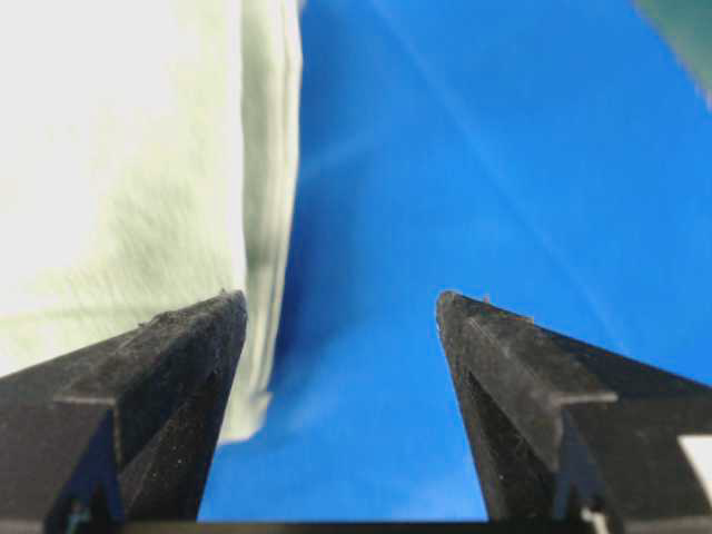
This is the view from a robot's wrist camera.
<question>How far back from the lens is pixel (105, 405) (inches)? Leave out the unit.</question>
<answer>3.4</answer>
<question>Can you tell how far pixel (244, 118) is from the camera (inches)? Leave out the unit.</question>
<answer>12.7</answer>
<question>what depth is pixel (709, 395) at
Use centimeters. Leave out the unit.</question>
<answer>9.0</answer>
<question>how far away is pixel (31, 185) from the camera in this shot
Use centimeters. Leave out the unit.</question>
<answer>31.4</answer>
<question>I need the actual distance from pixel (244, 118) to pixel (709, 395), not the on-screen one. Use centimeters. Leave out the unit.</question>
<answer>26.5</answer>
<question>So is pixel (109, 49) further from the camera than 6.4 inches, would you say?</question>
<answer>Yes</answer>
